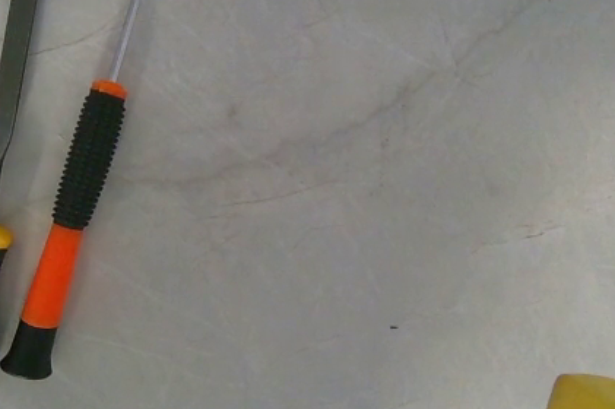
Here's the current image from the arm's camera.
Operator: In standard image coordinates, is the x value of the orange-and-black screwdriver at pixel (79, 190) greater than half the image width?
A: no
B: yes
Robot: A: no
Operator: To tow the orange-and-black screwdriver at pixel (79, 190) closer to the centre of the photo, which side of it should the rope be tied to, left or right?
A: left
B: right
Robot: B: right
